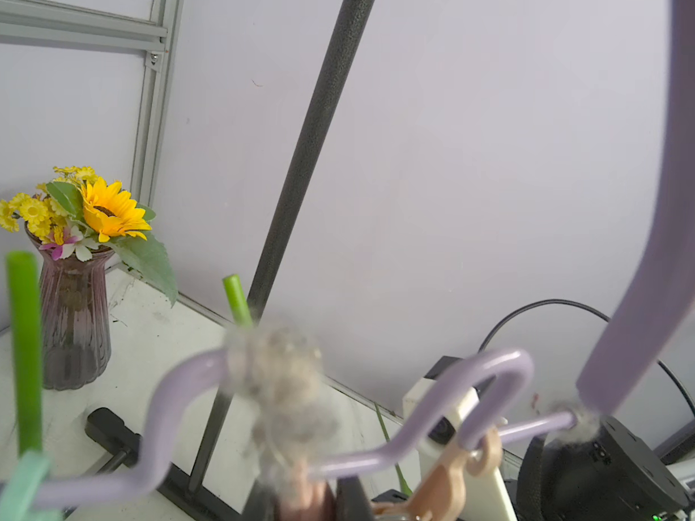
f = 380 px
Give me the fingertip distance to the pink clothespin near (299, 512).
1.3 cm

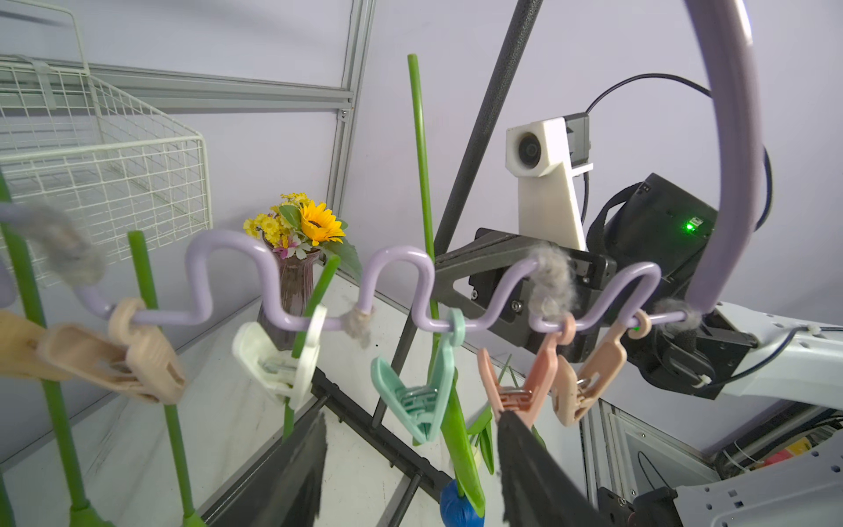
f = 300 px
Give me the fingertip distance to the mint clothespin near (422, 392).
3.7 cm

